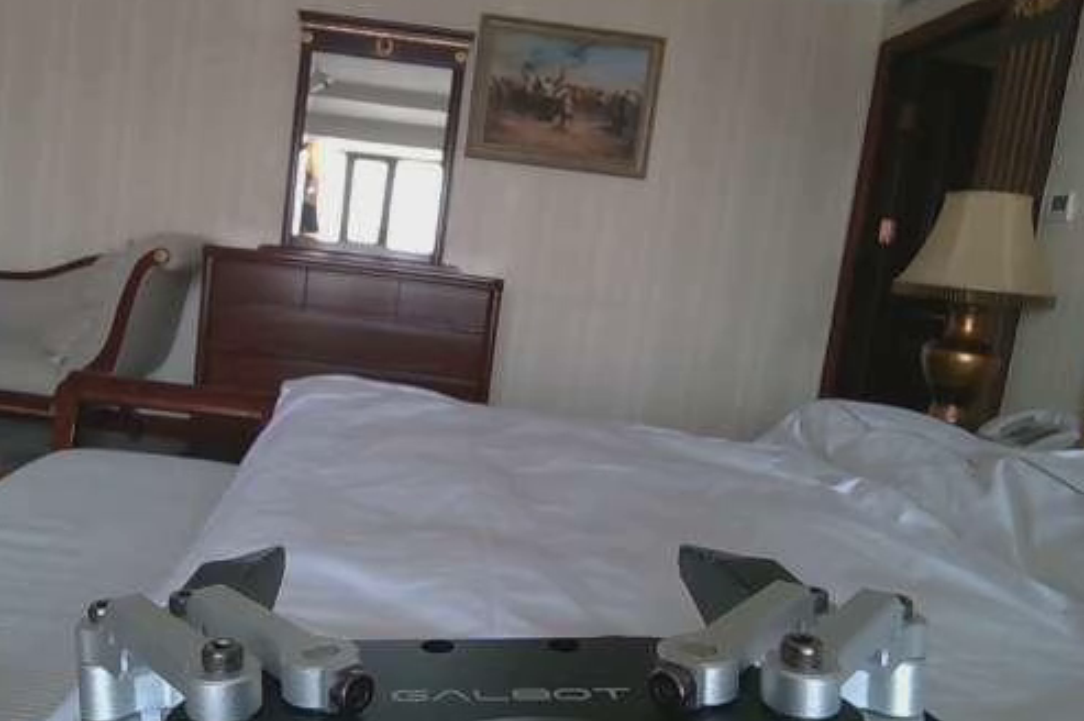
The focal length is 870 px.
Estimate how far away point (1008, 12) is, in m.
2.87
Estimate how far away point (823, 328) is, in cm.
386.3
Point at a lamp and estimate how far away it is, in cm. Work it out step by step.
Pixel: (977, 260)
Endpoints: (924, 371), (1030, 199)
Size in pixels = sqrt((1030 - 924)^2 + (371 - 199)^2) = 202 px
Physical size ≈ 56.8 cm
Distance from the camera = focal length * physical size / size in pixels = 870 * 56.8 / 202 = 244.6 cm
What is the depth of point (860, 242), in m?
3.70
